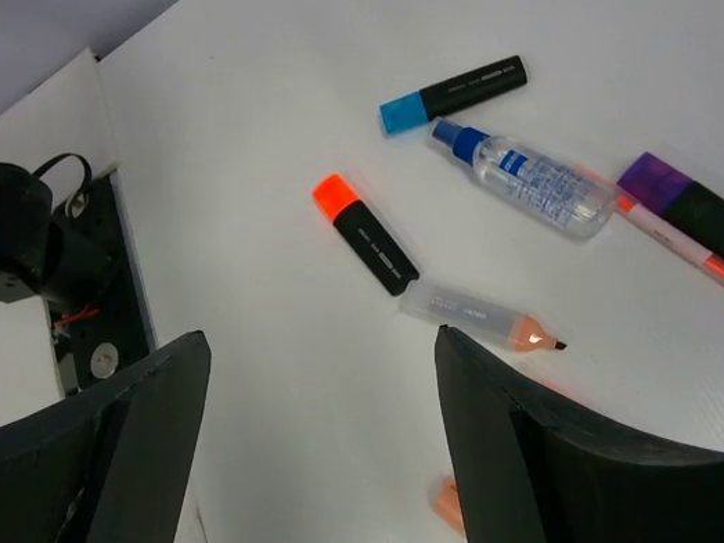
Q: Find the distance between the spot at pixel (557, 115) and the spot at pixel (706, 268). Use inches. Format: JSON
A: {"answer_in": 5.3}
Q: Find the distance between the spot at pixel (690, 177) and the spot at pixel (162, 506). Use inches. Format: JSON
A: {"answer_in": 12.6}
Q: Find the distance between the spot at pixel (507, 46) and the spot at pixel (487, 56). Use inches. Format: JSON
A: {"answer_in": 0.6}
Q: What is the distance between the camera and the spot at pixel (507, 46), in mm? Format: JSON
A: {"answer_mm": 401}
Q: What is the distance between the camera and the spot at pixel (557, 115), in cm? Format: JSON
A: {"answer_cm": 37.0}
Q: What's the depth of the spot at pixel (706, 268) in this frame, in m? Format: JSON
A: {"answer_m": 0.304}
